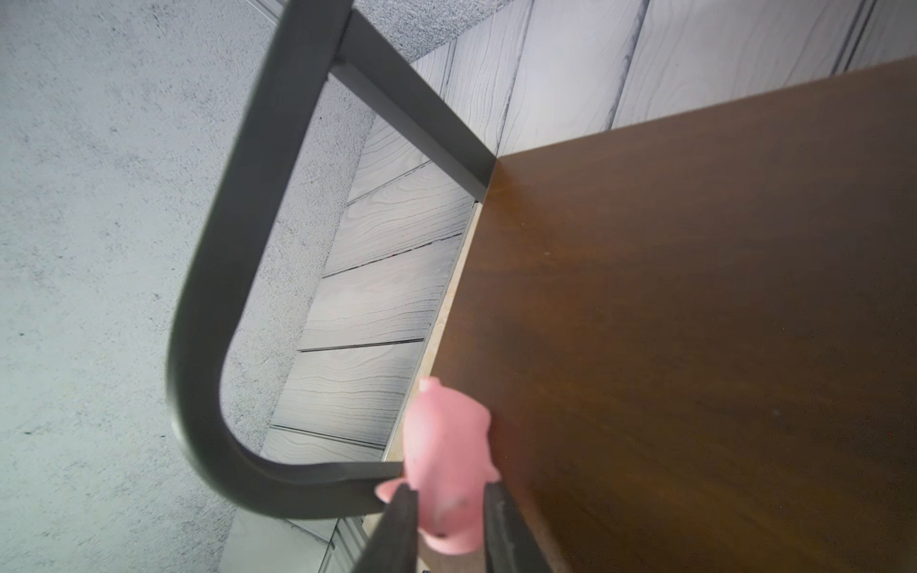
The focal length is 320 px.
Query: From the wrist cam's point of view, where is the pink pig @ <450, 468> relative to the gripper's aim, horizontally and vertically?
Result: 0.2 inches to the left, 0.0 inches up
